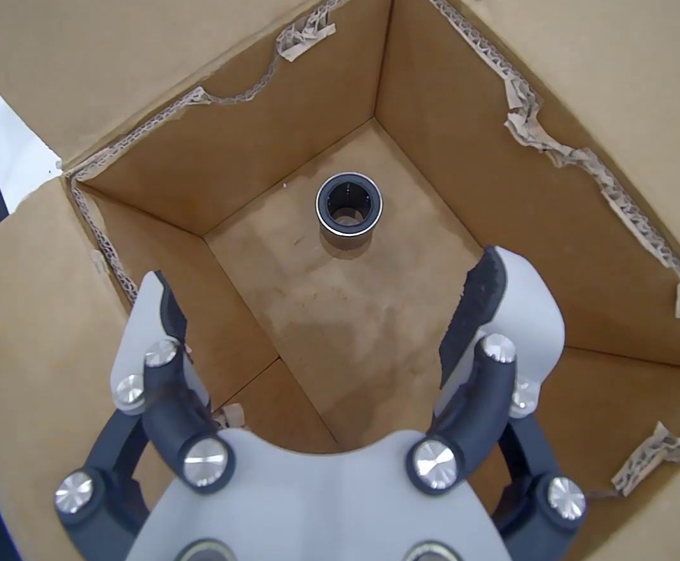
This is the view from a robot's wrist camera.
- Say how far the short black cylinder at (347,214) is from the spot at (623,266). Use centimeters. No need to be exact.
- Straight line: 20 centimeters.
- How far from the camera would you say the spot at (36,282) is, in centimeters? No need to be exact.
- Roughly 14 centimeters from the viewpoint.
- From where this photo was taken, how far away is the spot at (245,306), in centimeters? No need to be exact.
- Depth: 28 centimeters.
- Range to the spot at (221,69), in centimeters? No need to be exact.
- 15 centimeters from the camera.
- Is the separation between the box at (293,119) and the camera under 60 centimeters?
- Yep
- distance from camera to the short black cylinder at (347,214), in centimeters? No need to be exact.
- It's roughly 28 centimeters from the lens.
